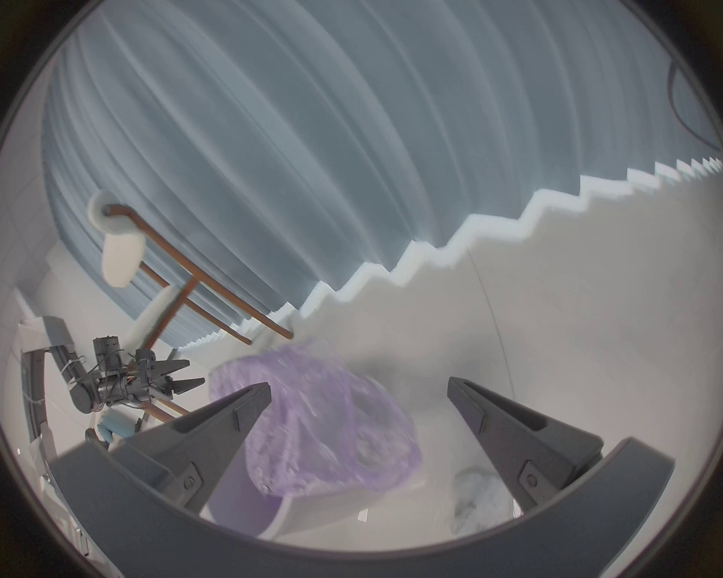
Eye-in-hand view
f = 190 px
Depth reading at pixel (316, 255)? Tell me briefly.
In this image, the depth of pixel (316, 255) is roughly 57.5 cm.
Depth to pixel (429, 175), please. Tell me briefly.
From where the picture was taken, pixel (429, 175) is about 37.1 cm away.
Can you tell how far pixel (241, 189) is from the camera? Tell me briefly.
From where the picture was taken, pixel (241, 189) is about 42.6 cm away.
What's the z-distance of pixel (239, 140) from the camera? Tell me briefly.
The camera is separated from pixel (239, 140) by 36.1 cm.
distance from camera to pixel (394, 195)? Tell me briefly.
Relative to the camera, pixel (394, 195) sits at a depth of 45.9 cm.
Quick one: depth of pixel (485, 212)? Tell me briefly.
Looking through the camera, pixel (485, 212) is about 45.0 cm away.
